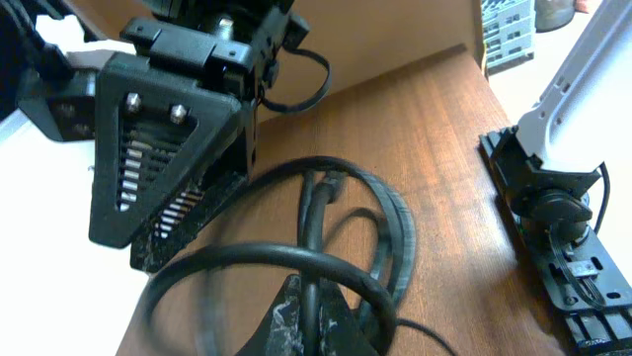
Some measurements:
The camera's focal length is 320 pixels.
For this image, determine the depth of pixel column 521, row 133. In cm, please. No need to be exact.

31 cm

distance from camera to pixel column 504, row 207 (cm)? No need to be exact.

46 cm

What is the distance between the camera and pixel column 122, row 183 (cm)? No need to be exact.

14 cm

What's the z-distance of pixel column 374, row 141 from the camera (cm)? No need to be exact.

69 cm

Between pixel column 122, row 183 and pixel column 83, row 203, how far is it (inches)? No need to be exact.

26 in

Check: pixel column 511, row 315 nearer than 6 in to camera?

No

